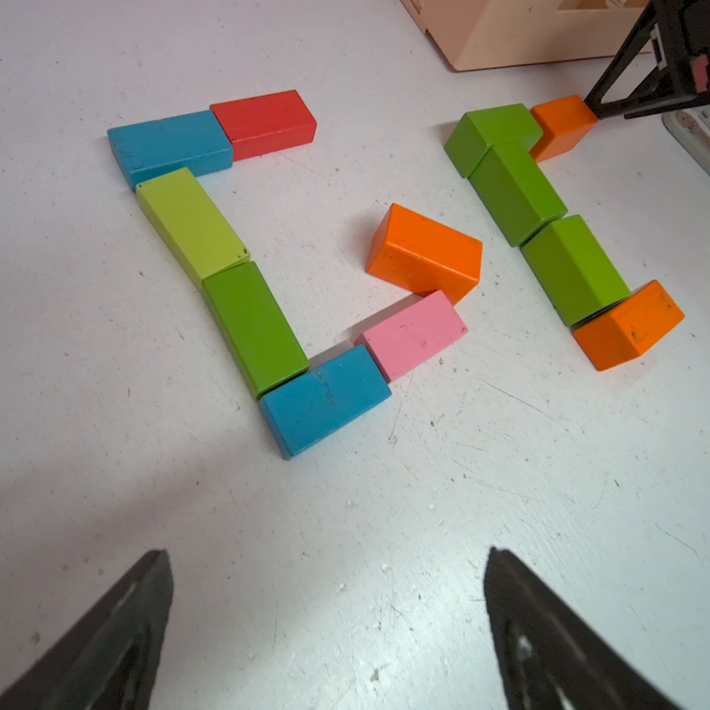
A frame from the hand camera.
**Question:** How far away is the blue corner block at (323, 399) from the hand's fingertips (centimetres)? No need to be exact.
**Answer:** approx 10 centimetres

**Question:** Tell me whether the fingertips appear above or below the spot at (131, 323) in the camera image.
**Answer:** below

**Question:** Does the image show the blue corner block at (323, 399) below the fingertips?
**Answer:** no

